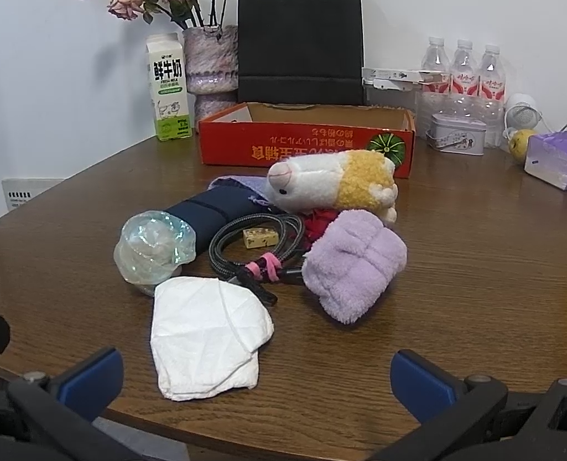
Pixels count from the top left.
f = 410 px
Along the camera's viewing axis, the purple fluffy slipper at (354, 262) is 271 millimeters out.
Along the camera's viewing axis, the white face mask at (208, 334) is 257 millimeters out.
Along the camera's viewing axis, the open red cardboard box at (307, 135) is 588 millimeters out.
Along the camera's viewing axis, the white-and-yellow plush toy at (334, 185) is 354 millimeters out.
